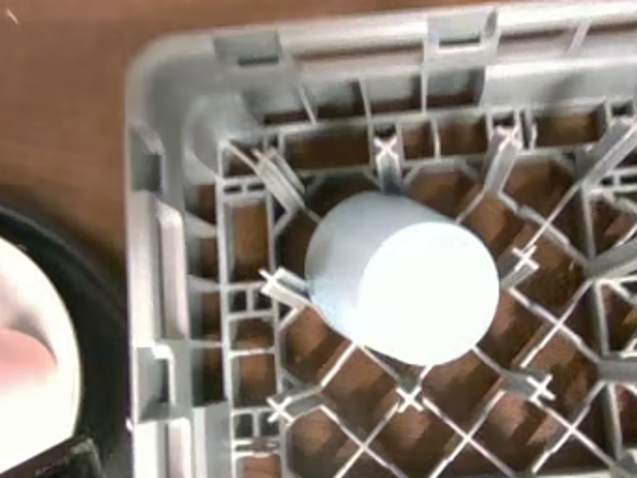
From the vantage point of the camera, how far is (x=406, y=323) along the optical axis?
23.3cm

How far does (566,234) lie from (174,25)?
278 millimetres

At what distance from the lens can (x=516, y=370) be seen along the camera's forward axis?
31.2 cm

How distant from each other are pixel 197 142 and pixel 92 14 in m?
0.160

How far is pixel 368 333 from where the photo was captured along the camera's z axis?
23.7 centimetres

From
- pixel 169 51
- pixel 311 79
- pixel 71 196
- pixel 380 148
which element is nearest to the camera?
pixel 169 51

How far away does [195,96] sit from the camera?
29.7cm

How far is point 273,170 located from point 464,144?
0.111 metres

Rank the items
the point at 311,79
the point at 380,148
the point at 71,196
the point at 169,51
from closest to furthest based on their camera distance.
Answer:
the point at 169,51 < the point at 311,79 < the point at 380,148 < the point at 71,196

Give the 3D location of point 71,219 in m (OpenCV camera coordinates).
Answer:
(-0.148, -0.012, 0.387)

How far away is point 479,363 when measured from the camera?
1.068 ft

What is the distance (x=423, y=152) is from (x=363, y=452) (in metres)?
0.172

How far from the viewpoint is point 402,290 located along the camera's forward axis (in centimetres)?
23.2

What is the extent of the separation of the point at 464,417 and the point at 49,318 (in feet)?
0.790

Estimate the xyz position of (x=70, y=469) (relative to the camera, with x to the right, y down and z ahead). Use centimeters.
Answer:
(-3.5, 3.3, 9.1)

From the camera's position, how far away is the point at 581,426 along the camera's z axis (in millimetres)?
305

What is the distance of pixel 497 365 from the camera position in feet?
1.033

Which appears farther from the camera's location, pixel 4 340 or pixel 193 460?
pixel 4 340

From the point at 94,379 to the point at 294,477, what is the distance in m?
0.127

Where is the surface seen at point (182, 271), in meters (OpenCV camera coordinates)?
(-0.058, 0.014, 0.273)

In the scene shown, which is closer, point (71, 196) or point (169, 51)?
point (169, 51)

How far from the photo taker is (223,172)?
0.354m

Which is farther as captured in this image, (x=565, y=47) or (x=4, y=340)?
(x=4, y=340)
